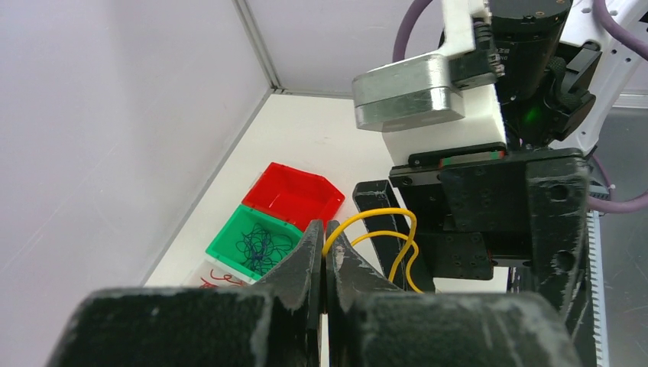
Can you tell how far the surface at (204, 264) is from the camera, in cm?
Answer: I'd estimate 62.5 cm.
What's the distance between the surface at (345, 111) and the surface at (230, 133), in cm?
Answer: They're about 33.4 cm apart.
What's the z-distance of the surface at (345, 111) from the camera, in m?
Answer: The camera is 0.906 m from the surface at (345, 111).
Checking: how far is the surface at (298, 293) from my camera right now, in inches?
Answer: I'd say 2.9 in.
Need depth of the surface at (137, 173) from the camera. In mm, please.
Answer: It's 700 mm away.
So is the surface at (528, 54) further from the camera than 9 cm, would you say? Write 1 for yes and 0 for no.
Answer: 1
